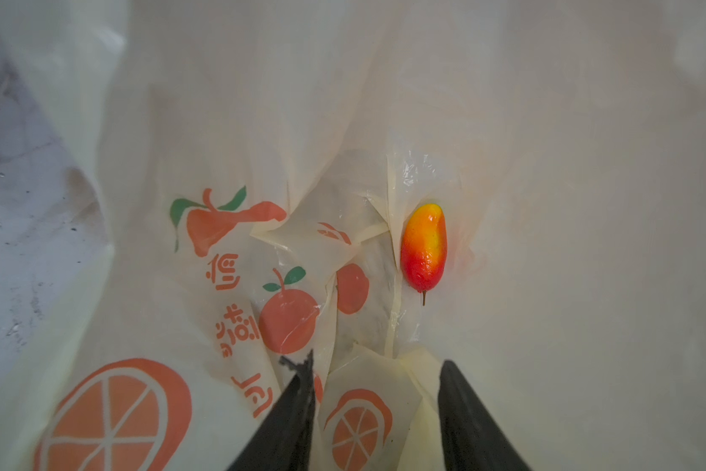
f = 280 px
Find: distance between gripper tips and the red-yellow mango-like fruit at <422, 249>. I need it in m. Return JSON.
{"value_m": 0.189}

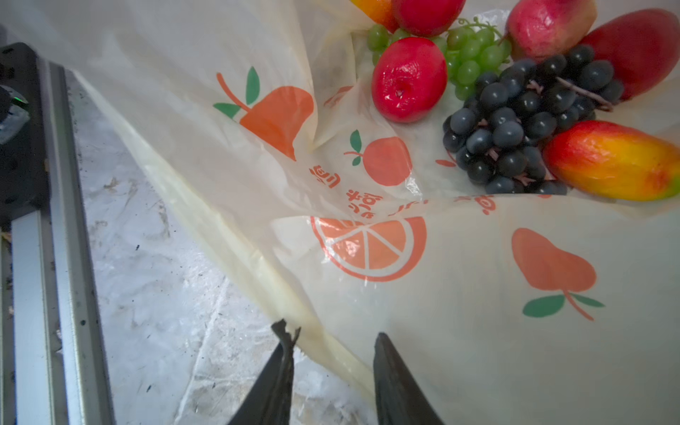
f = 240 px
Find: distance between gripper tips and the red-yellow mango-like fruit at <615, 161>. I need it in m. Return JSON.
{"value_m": 0.231}

